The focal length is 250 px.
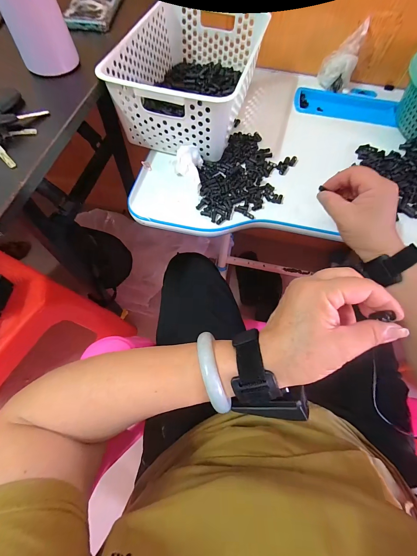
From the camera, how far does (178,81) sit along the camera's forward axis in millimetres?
515

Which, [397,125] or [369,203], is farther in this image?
[397,125]

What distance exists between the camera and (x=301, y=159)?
452 millimetres

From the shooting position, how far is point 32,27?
32.8 centimetres

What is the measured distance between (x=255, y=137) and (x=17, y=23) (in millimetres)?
372

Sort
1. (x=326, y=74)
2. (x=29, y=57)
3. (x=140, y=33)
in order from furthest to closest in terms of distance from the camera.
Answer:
(x=326, y=74), (x=140, y=33), (x=29, y=57)

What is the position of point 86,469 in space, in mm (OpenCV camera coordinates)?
(-103, 163, 212)

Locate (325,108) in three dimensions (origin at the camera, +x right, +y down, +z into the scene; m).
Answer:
(0.258, -0.372, 0.548)

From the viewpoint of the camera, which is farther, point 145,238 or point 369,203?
point 145,238

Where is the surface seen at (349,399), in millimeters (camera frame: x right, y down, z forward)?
(226, 196, 401)

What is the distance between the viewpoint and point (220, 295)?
0.489 meters

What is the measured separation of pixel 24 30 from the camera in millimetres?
328

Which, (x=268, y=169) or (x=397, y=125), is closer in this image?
(x=268, y=169)

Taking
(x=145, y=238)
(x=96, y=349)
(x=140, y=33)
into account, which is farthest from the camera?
(x=145, y=238)

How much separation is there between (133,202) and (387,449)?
52.7cm

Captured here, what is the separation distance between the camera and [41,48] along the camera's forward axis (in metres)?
0.342

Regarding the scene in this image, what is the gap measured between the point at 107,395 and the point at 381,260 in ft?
1.050

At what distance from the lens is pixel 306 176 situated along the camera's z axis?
0.436m

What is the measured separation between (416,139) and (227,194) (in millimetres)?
379

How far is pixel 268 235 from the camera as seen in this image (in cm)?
101.7

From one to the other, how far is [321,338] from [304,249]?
82.1 cm

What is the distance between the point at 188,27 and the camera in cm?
51.5

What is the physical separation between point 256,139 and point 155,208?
24.0 centimetres
